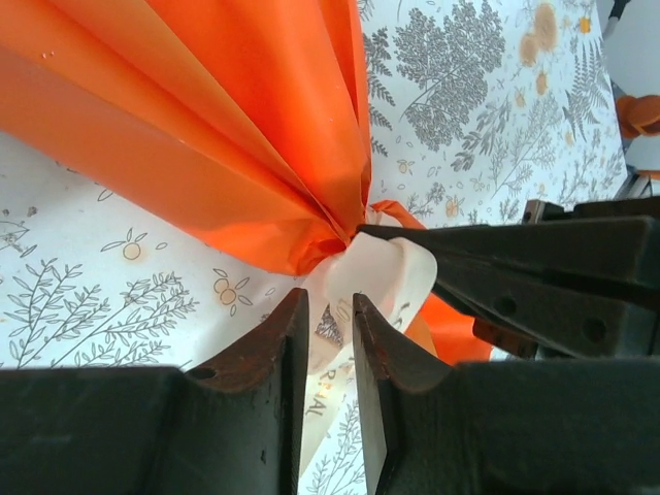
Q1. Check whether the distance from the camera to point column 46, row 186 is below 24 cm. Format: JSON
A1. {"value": true}

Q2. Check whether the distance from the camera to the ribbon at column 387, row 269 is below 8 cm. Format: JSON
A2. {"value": false}

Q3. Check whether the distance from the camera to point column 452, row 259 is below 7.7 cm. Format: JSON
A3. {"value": false}

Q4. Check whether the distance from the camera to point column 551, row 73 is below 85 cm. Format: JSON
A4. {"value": true}

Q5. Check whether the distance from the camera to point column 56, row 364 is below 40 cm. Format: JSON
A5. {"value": true}

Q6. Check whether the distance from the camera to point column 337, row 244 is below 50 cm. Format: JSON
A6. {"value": true}

